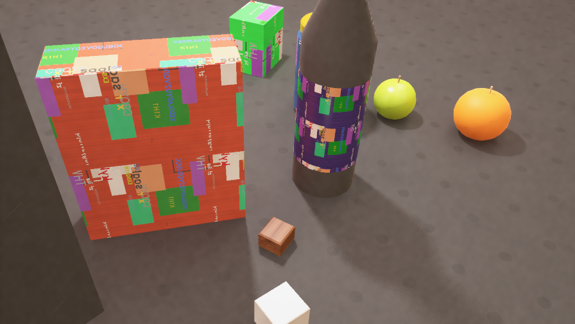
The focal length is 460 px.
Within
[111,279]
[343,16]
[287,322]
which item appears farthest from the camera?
[111,279]

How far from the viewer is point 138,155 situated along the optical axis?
17.06 inches

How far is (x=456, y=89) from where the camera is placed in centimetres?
75.9

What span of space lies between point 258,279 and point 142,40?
250mm

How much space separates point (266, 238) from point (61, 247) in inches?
9.01

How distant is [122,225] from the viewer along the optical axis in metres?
0.485

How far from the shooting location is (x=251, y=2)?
2.512ft

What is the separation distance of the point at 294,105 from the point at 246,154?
4.78 inches

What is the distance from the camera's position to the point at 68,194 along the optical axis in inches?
21.18

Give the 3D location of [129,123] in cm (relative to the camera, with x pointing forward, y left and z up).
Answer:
(40.9, 13.9, 3.4)

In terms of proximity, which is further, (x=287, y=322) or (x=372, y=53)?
(x=372, y=53)

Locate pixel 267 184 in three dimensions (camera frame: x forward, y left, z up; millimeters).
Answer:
(565, 25, -28)

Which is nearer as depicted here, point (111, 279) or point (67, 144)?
point (67, 144)

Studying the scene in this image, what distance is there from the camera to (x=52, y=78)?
367mm

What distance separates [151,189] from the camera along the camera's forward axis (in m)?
0.463

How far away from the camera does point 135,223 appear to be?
48.7cm

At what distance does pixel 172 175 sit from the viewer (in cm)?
45.9

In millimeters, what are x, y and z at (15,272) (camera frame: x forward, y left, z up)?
(263, 154, -63)

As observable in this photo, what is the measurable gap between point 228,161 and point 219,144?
0.075 ft

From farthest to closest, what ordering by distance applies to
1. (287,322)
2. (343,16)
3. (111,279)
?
(111,279)
(343,16)
(287,322)

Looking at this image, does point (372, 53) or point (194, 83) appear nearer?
point (194, 83)

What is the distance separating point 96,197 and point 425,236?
0.346 meters

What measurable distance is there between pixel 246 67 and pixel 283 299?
45.3 cm
